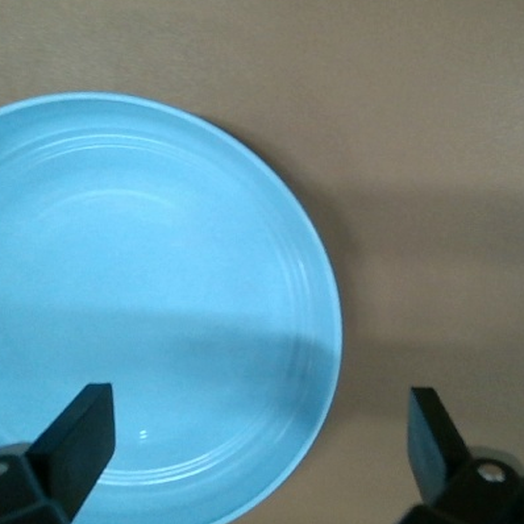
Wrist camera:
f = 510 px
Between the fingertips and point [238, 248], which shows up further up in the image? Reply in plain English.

In the image, point [238, 248] appears further up.

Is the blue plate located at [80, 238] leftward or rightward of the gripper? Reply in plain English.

To grasp the blue plate located at [80, 238], the jaws have to slide left.

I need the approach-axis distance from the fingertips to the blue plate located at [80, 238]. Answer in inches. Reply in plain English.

For the fingertips to be even with the blue plate located at [80, 238], the arm must advance 2.6 inches.

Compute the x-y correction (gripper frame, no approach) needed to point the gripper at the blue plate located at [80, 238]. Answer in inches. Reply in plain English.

In gripper coordinates, pointing the fingers straight at the blue plate located at [80, 238] calls for a shift of 3.3 inches to the left and 1.6 inches up.

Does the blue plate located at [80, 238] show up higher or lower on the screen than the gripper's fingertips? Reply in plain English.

The blue plate located at [80, 238] is higher in the photo.

